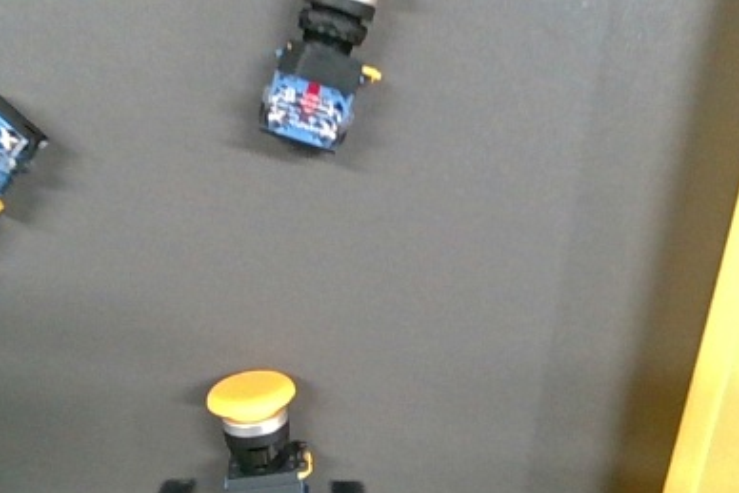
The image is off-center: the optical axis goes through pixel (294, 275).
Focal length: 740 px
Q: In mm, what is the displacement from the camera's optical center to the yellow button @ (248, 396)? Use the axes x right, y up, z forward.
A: (-20, -53, 324)
